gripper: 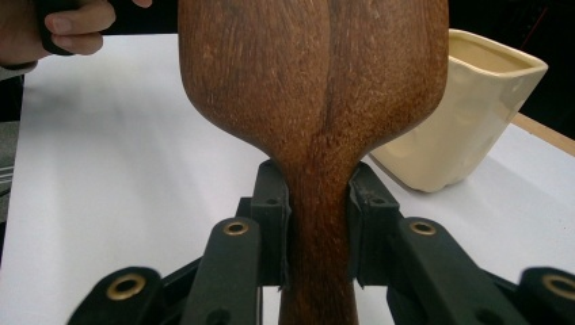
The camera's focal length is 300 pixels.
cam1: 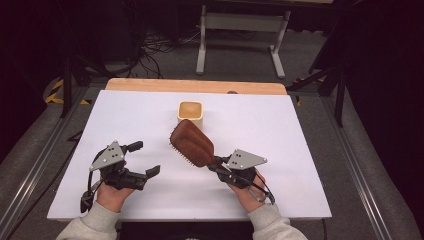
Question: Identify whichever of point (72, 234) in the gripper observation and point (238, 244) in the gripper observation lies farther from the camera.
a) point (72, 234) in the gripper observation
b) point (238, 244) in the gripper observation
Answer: a) point (72, 234) in the gripper observation

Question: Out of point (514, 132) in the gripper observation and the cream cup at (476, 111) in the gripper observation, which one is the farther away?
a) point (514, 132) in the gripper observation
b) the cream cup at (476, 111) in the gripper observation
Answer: a) point (514, 132) in the gripper observation

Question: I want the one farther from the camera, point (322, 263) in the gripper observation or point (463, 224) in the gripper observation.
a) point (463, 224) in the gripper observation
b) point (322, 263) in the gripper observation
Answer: a) point (463, 224) in the gripper observation

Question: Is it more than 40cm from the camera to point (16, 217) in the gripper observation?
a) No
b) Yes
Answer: a) No

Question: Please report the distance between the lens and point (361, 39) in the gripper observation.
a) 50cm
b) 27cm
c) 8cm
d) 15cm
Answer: c) 8cm

